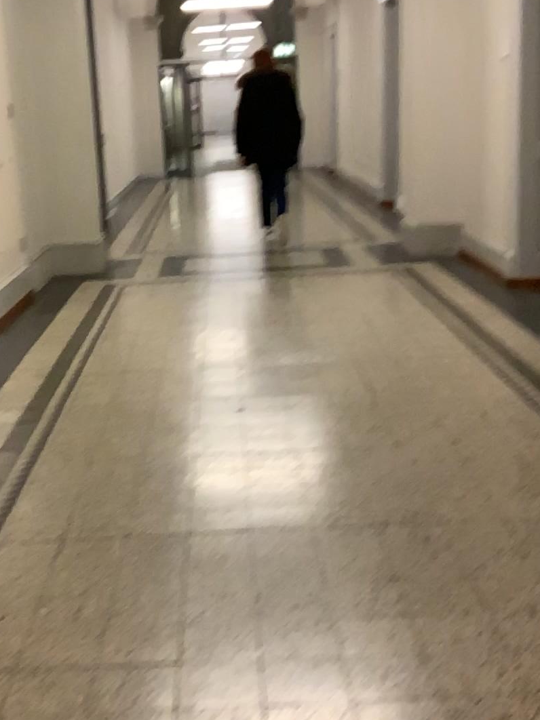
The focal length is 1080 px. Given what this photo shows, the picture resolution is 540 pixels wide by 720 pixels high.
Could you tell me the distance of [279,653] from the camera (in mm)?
2670

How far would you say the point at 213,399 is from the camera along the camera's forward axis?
4883mm

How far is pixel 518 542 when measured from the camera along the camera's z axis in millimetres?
3278

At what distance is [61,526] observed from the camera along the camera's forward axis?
3497 millimetres

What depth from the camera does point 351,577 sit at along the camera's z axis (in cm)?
307

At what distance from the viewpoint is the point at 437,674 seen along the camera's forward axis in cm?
257

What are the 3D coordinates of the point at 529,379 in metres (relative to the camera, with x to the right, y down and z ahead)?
(1.16, 0.09, 4.95)

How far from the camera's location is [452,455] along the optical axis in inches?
159

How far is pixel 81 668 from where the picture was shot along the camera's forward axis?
262 cm

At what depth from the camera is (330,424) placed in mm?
4473
